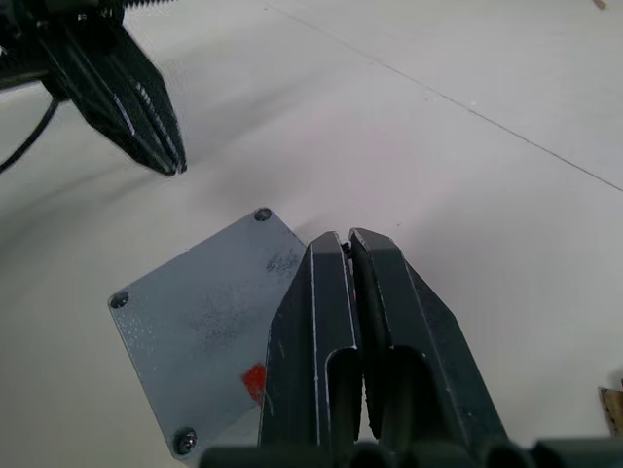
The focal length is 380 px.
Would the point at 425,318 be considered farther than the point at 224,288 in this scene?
No

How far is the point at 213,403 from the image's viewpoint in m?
0.116

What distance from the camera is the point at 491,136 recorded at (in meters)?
0.277

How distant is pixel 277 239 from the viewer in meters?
0.144

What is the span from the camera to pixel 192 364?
12.5 centimetres

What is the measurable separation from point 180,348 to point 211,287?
0.078 feet

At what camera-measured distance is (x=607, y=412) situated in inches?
6.26

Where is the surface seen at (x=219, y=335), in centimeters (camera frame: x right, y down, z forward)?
(-3.1, 3.5, 12.9)

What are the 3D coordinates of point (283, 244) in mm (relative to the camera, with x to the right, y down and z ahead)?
(-10, 4, 144)

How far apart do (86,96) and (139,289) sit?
7.1 cm

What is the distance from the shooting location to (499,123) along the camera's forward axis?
0.285 meters

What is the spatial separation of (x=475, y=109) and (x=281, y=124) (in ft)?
0.495

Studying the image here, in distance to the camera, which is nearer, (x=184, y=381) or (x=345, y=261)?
(x=345, y=261)

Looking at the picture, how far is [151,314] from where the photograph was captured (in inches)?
5.38

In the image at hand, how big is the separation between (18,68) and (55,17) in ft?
0.093

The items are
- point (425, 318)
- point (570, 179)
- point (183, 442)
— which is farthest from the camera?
point (570, 179)

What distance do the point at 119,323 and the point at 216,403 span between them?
4.8cm

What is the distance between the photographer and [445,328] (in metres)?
0.065

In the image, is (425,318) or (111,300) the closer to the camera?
(425,318)

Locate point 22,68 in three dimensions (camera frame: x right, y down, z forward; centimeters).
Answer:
(-11.2, -6.3, 14.8)

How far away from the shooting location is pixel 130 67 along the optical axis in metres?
0.137

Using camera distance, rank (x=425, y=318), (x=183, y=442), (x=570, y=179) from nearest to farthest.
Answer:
(x=425, y=318) < (x=183, y=442) < (x=570, y=179)

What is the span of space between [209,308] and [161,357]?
0.022m
